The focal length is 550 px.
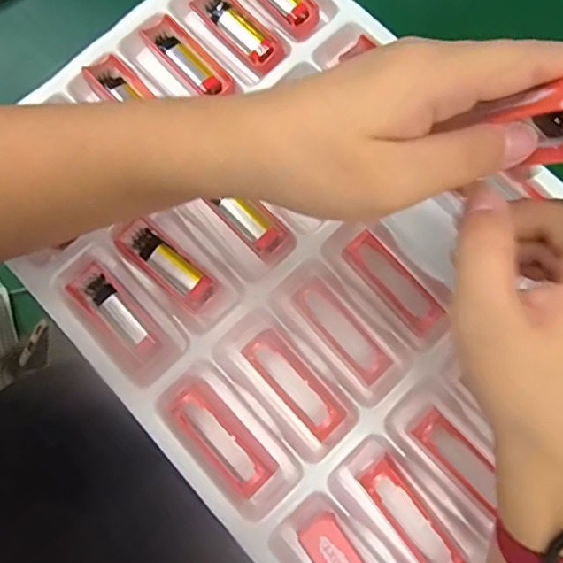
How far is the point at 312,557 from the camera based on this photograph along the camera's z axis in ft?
1.12

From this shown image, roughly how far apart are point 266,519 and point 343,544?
0.163 feet

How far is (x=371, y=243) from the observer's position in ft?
1.23

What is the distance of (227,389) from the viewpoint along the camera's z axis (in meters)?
0.38

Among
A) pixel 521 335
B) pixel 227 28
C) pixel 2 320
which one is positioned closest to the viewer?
pixel 521 335

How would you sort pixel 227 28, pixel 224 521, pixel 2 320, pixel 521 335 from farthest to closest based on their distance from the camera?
pixel 2 320 → pixel 227 28 → pixel 224 521 → pixel 521 335

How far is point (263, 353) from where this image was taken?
36.9 cm

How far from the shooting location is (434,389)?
37.2 centimetres

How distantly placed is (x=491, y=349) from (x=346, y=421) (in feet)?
0.58

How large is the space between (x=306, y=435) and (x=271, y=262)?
11.9 cm

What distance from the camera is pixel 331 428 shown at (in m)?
0.36

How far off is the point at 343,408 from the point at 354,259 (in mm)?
99

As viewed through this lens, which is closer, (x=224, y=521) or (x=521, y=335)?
(x=521, y=335)

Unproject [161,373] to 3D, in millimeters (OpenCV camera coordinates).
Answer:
(-78, 59, 375)

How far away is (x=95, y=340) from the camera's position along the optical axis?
0.39m

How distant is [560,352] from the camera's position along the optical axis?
0.20 meters

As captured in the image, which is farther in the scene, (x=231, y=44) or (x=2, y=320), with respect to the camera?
(x=2, y=320)

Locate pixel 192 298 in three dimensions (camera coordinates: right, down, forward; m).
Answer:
(-0.060, 0.011, 0.386)

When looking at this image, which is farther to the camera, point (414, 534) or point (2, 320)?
point (2, 320)

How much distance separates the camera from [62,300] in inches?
15.35

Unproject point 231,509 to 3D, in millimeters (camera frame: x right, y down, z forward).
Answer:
(-30, 141, 359)

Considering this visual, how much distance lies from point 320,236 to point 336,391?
0.10 meters

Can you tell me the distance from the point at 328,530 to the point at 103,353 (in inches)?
7.24
